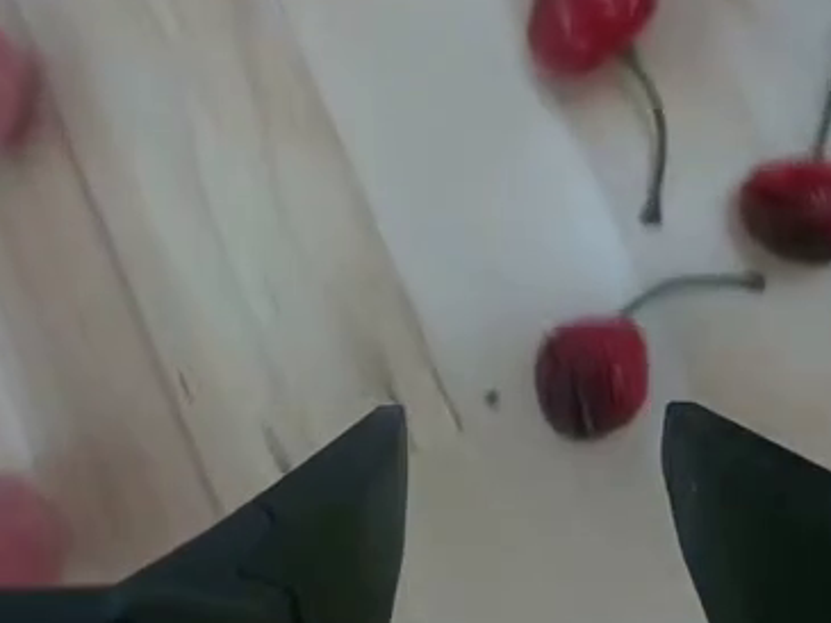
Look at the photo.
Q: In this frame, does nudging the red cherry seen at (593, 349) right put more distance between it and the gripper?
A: Yes.
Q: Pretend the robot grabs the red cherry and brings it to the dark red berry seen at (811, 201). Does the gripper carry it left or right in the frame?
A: Right.
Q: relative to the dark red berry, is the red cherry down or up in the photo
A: Down.
